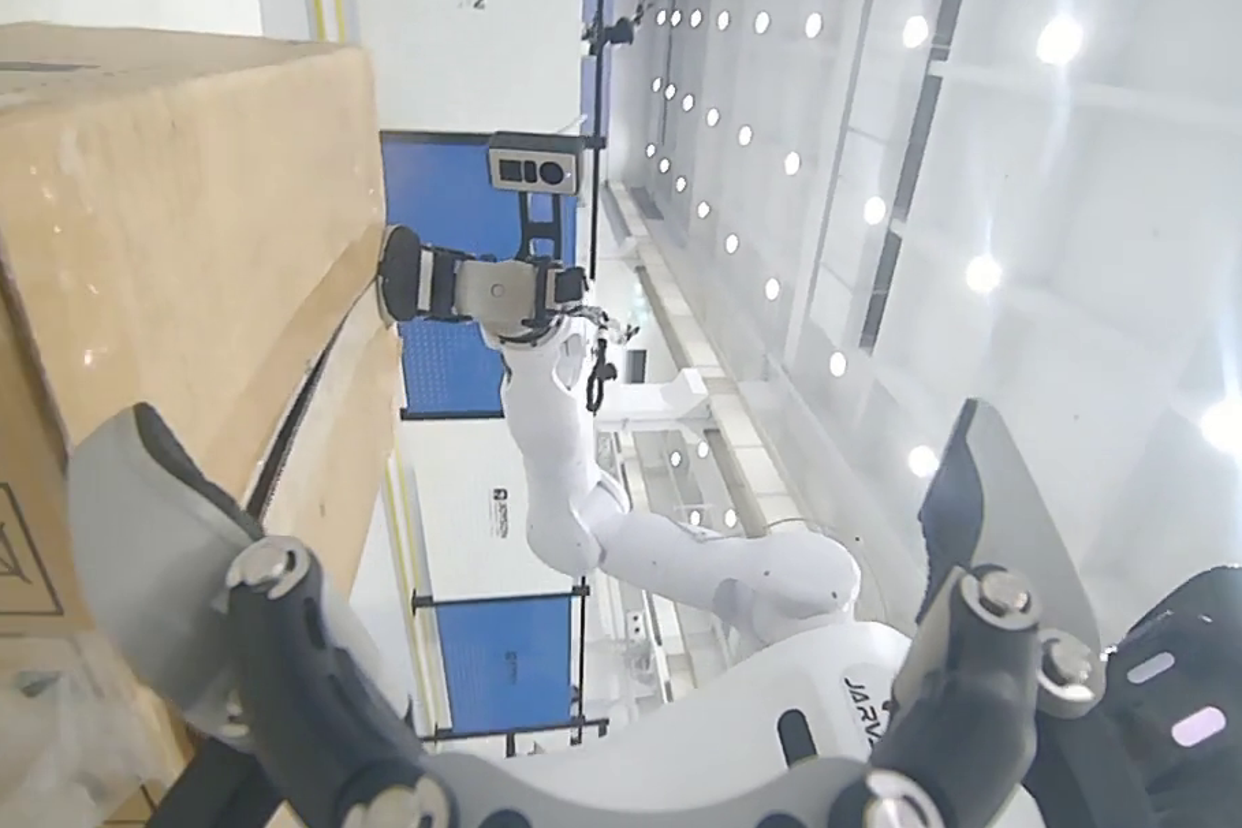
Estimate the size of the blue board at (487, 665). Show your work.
Real size ≈ 78.9 cm
Endpoints: (444, 669), (568, 660)
Size in pixels = √((568 − 444)² + (669 − 660)²) = 124 px
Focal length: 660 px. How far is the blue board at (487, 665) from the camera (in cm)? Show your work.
Depth = focal length × real size / size in pixels = 660 × 78.9 / 124 = 420.0 cm
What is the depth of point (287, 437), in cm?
22.7
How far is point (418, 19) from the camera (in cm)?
266.8
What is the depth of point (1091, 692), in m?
0.076
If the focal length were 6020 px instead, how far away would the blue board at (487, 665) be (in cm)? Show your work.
Depth = focal length × real size / size in pixels = 6020 × 78.9 / 124 = 3830.5 cm
